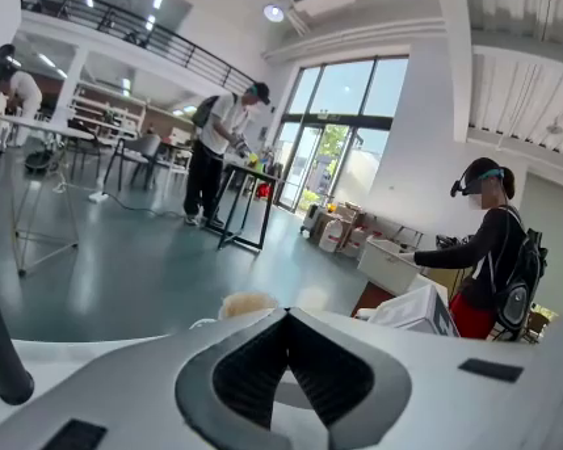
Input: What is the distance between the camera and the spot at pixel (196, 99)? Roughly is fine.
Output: 5.1 meters
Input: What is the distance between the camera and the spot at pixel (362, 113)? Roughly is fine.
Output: 3.8 meters
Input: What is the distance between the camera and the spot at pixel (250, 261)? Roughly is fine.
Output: 1.7 meters
